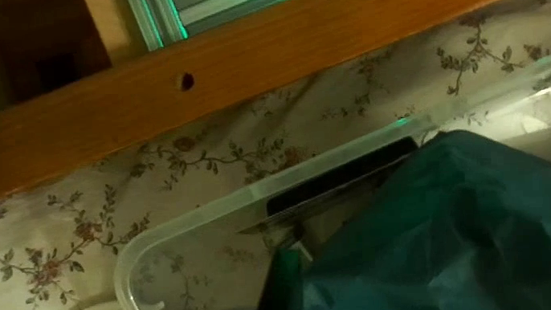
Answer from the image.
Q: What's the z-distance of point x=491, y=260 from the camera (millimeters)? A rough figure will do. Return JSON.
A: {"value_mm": 223}
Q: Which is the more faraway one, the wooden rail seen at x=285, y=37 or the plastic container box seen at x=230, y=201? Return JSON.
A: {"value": "wooden rail"}
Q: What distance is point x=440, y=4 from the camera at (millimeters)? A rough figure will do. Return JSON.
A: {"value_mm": 477}
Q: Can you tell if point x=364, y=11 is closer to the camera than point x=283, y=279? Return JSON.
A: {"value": false}
